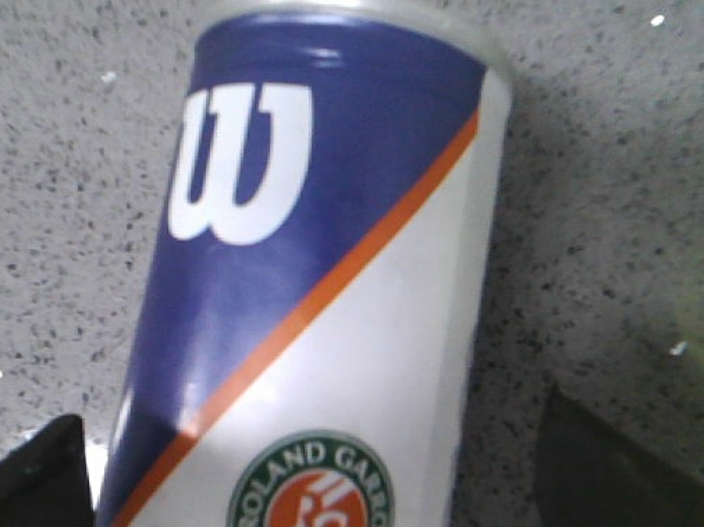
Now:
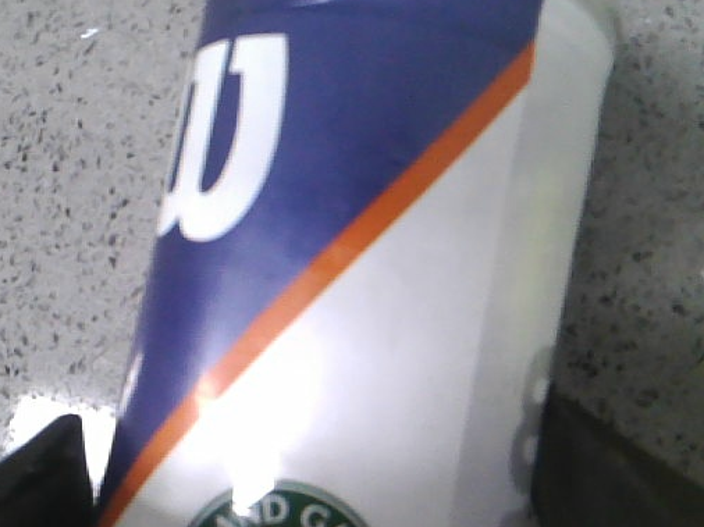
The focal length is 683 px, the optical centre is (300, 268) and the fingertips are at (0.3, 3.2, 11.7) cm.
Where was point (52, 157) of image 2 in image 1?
[77, 179]
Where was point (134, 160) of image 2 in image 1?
[147, 180]
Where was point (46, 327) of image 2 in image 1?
[72, 322]
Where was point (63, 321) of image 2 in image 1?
[86, 317]
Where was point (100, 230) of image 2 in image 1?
[119, 238]
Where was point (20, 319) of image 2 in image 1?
[49, 315]
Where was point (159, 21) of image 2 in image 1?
[167, 65]
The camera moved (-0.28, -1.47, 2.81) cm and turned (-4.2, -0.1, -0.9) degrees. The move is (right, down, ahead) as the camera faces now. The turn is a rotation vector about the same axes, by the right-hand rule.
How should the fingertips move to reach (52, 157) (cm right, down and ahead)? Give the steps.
In image 1: (77, 179)
Lens distortion: small
With the camera's turn undone = (77, 179) rotated by (4.2, 0.1, 0.9) degrees = (77, 124)
Shift in y = 124 − 157 = -33 px
Pixels from centre = 124 − 268 = -144 px
Depth = (focal length × move down − pixels from centre × move ahead) ÷ shift = (683 × (-1.47) − (-144) × 2.81) ÷ (-33) = (-1004.01 − (-404.64)) ÷ (-33) = -599.37 ÷ (-33) = 18.2 cm
Right of the camera = (x − centre x) × depth ÷ focal length = (52 − 300) × 18.2 ÷ 683 = -6.6 cm
Down from the camera = (y − centre y) × depth ÷ focal length = (157 − 268) × 18.2 ÷ 683 = -3.0 cm
From the fingertips = (right, down, depth) − fingertips = (-6.6, -3.0, 18.2) − (0.3, 3.2, 11.7) = (-6.9, -6.2, 6.5) cm
Between the fingers? no
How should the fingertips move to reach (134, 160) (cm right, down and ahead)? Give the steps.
In image 1: (147, 180)
Lens distortion: small
With the camera's turn undone = (147, 180) rotated by (4.2, 0.1, 0.9) degrees = (148, 126)
Shift in y = 126 − 160 = -34 px
Pixels from centre = 126 − 268 = -142 px
Depth = (focal length × move down − pixels from centre × move ahead) ÷ shift = (683 × (-1.47) − (-142) × 2.81) ÷ (-34) = (-1004.01 − (-399.02)) ÷ (-34) = -604.99 ÷ (-34) = 17.8 cm
Right of the camera = (x − centre x) × depth ÷ focal length = (134 − 300) × 17.8 ÷ 683 = -4.3 cm
Down from the camera = (y − centre y) × depth ÷ focal length = (160 − 268) × 17.8 ÷ 683 = -2.8 cm
From the fingertips = (right, down, depth) − fingertips = (-4.3, -2.8, 17.8) − (0.3, 3.2, 11.7) = (-4.6, -6.0, 6.1) cm
Between the fingers? no
